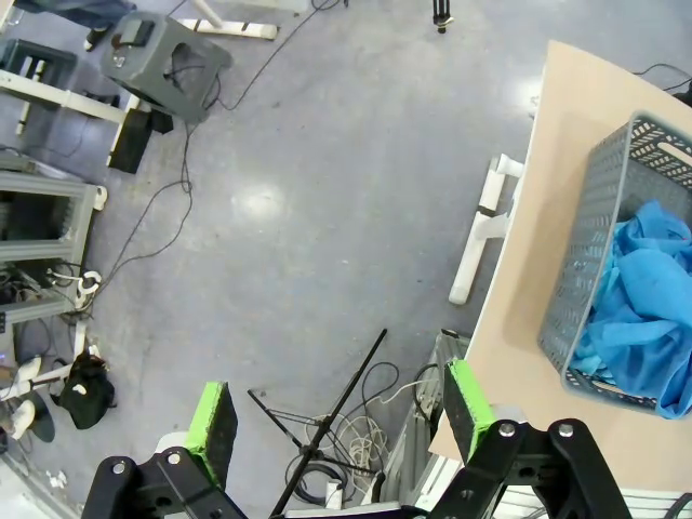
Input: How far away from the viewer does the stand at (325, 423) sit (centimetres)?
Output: Approximately 113.7 centimetres.
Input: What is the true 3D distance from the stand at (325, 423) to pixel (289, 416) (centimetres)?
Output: Best guess: 37.7 centimetres.
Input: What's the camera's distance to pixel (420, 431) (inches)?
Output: Estimated at 38.2 inches.
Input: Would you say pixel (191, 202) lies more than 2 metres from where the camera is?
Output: No.
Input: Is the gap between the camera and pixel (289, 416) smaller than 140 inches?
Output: Yes.
